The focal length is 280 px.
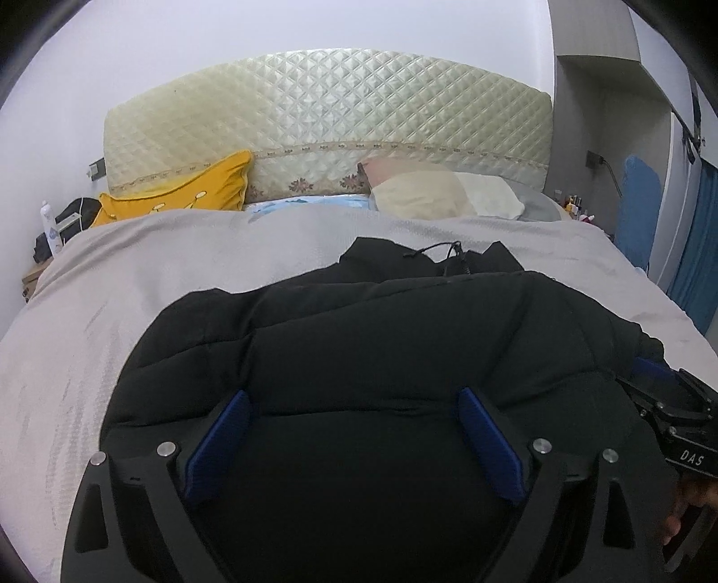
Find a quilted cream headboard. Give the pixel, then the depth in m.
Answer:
(323, 121), 0.666 m

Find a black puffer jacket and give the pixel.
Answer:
(382, 341)

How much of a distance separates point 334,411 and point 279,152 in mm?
809

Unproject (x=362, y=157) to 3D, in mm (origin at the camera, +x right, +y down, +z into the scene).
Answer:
(18, -463, 735)

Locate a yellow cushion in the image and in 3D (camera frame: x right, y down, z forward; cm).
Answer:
[180, 193], at (-48.1, -32.6, 59.4)

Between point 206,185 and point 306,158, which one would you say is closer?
point 206,185

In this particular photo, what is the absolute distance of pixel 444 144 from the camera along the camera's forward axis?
2.338 ft

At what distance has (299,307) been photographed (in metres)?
0.151

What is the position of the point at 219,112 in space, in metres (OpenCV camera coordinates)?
(-0.418, -0.609, 0.602)

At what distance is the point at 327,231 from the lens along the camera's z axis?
39.1 centimetres

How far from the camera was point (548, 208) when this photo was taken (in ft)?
1.828

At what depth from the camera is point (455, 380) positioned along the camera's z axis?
127mm

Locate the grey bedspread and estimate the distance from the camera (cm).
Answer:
[135,269], 36.4 cm

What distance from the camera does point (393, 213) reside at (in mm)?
550

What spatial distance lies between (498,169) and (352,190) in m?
0.505

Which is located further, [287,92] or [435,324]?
[287,92]

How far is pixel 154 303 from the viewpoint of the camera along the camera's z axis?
288 millimetres

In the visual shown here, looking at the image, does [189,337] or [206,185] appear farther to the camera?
[206,185]

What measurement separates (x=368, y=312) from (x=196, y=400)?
3.94 inches

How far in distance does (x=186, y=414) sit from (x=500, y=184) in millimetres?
768

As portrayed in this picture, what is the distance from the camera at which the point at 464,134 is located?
2.272ft
